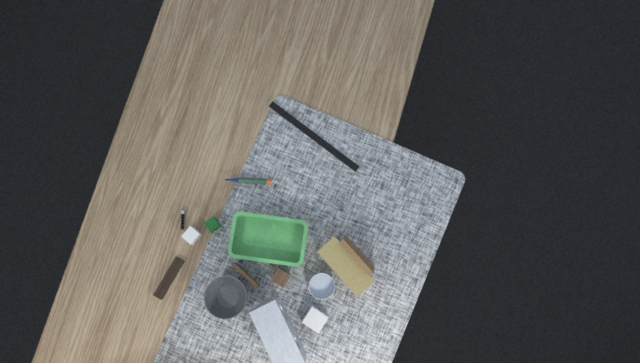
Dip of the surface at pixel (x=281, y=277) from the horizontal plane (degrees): 0
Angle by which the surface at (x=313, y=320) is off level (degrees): 0
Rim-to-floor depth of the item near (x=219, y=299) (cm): 4
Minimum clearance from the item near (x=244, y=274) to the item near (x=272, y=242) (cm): 1
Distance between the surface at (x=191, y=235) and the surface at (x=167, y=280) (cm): 11
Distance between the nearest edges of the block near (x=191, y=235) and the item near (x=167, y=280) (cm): 4
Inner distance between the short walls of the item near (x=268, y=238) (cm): 14
